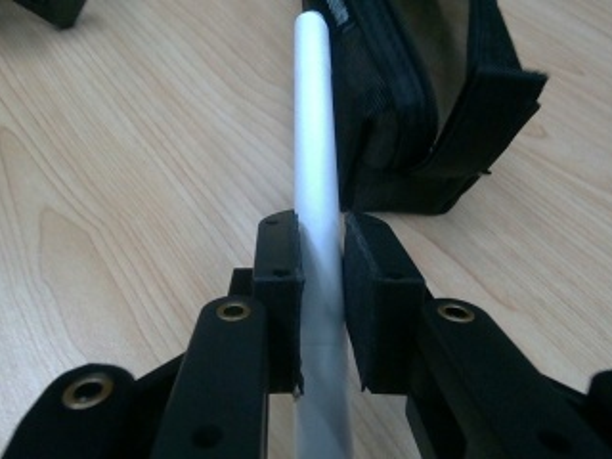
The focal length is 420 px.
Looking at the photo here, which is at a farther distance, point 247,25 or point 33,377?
point 247,25

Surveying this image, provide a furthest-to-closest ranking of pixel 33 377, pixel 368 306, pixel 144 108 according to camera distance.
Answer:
pixel 144 108 > pixel 33 377 > pixel 368 306

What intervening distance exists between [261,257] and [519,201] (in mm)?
156

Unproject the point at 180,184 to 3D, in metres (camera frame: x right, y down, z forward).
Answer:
(-0.056, -0.020, 0.183)

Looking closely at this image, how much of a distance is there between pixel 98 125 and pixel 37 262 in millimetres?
77

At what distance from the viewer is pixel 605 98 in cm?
24.1

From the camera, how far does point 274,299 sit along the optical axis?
0.07m

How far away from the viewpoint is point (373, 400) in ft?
0.45

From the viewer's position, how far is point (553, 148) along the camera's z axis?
21.6 centimetres

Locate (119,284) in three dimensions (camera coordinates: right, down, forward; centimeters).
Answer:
(-7.2, 2.1, 15.5)

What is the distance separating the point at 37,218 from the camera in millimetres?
167

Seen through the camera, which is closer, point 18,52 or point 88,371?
point 88,371

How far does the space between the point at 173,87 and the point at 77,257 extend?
0.347 ft

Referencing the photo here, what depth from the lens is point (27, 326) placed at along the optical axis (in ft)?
0.47

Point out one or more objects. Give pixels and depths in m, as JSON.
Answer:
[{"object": "pen", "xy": [316, 144], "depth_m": 0.125}, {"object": "pouch", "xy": [419, 106], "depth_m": 0.133}]

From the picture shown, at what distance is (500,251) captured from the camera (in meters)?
0.18

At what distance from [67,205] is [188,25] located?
13.9cm

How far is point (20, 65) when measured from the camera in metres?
0.22
